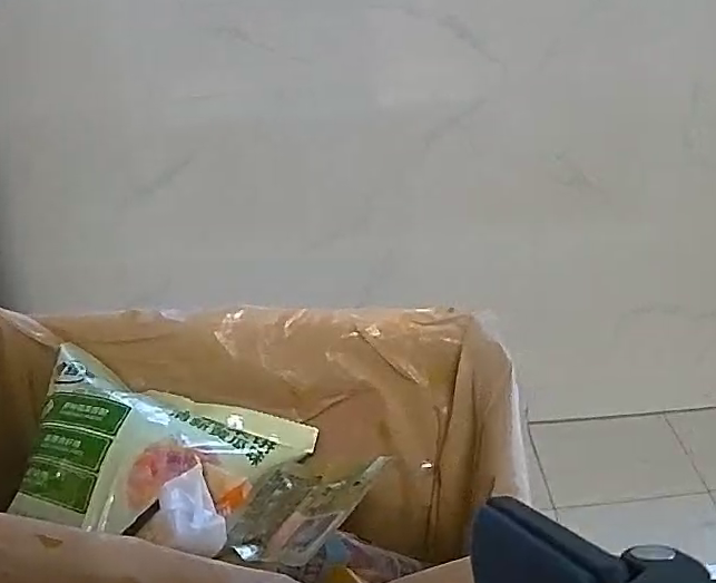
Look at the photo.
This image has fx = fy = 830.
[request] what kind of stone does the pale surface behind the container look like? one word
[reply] marble
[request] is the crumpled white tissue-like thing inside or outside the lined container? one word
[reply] inside
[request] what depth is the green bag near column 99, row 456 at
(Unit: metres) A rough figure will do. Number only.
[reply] 0.4
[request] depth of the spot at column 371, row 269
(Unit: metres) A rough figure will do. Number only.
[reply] 1.5
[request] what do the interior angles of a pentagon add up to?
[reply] they add up to 540 degrees.
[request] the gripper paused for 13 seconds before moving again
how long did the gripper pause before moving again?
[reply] it paused for 13 seconds.
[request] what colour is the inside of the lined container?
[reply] tan brown
